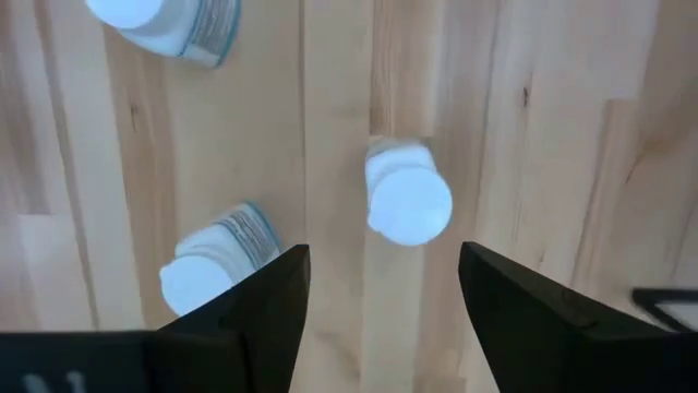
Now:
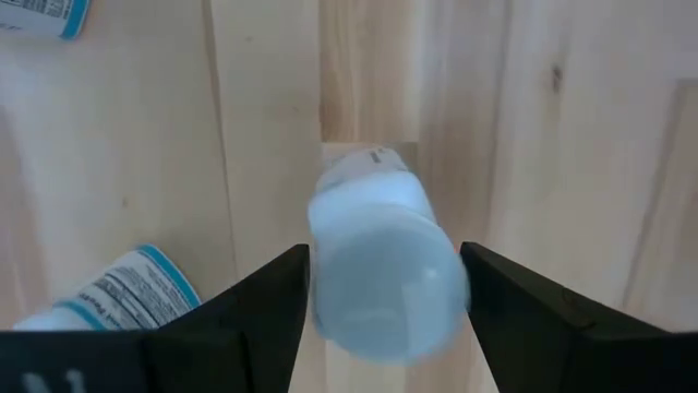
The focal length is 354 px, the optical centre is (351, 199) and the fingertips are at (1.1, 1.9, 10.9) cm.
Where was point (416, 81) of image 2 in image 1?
[432, 96]
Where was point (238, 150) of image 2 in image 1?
[312, 138]
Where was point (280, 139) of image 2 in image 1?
[341, 131]
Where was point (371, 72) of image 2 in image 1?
[403, 89]
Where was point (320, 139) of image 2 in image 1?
[368, 132]
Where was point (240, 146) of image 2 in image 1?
[314, 136]
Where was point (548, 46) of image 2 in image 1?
[520, 75]
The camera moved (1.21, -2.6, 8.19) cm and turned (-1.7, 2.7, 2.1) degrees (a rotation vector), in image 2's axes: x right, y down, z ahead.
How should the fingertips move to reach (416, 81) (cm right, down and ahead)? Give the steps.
Same point in image 1: (432, 96)
Lens distortion: small
Without the rotation = (432, 96) rotated by (1.7, -2.7, -2.1) degrees = (411, 83)
Disparity in x = 411 - 416 = -5 px, too small to triangulate
Depth ≈ 15.1 cm
Right of the camera = (x - centre x) * depth / focal length = (416 - 351) * 15.1 / 354 = 2.8 cm
Down from the camera = (y - centre y) * depth / focal length = (81 - 199) * 15.1 / 354 = -5.0 cm
From the fingertips = (right, down, depth) - fingertips = (2.8, -5.0, 15.1) - (1.1, 1.9, 10.9) = (1.7, -6.9, 4.2) cm
Is that point where the fingertips would close? no
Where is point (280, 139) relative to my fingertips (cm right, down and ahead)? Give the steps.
Same point in image 1: (341, 131)
Lens distortion: small
Without the rotation = (341, 131) rotated by (1.7, -2.7, -2.1) degrees = (321, 121)
Disparity in x = 321 - 280 = 41 px
Pixels from centre = 321 - 351 = -30 px
Depth = (focal length * move right - pixels from centre * move ahead) / disparity = (354 * 1.21 - (-30) * 8.19) / 41 = (428.34 - (-245.7)) / 41 = 674.04 / 41 = 16.4 cm
Right of the camera = (x - centre x) * depth / focal length = (280 - 351) * 16.4 / 354 = -3.3 cm
Down from the camera = (y - centre y) * depth / focal length = (139 - 199) * 16.4 / 354 = -2.8 cm
From the fingertips = (right, down, depth) - fingertips = (-3.3, -2.8, 16.4) - (1.1, 1.9, 10.9) = (-4.4, -4.7, 5.5) cm
Is that point where the fingertips would close? no
